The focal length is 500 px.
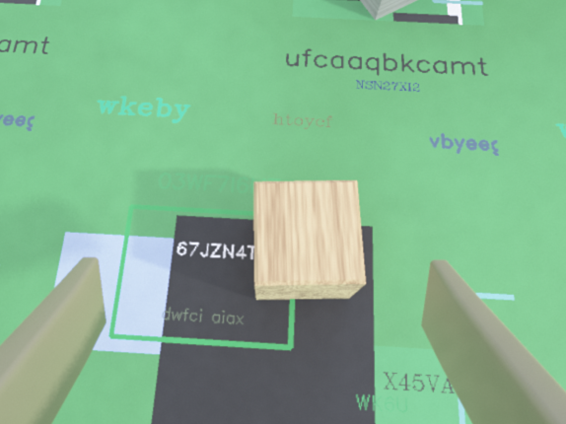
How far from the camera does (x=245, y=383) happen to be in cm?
22.0

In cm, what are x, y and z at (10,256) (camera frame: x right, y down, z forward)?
(-13.0, 2.1, 23.3)

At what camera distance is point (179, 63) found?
0.268 meters

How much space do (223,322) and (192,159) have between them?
0.271 feet

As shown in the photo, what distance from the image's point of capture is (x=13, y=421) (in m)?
0.092

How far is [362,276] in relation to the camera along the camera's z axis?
0.193m

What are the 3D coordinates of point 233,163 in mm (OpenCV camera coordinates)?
(-25, -25, 251)

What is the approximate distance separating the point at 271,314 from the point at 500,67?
0.593 ft

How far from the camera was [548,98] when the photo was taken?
269mm

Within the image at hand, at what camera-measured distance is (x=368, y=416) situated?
218 mm

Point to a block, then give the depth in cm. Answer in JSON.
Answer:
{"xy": [308, 240], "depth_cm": 19.7}

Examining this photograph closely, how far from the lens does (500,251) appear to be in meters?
0.242

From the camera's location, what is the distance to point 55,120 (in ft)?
0.837
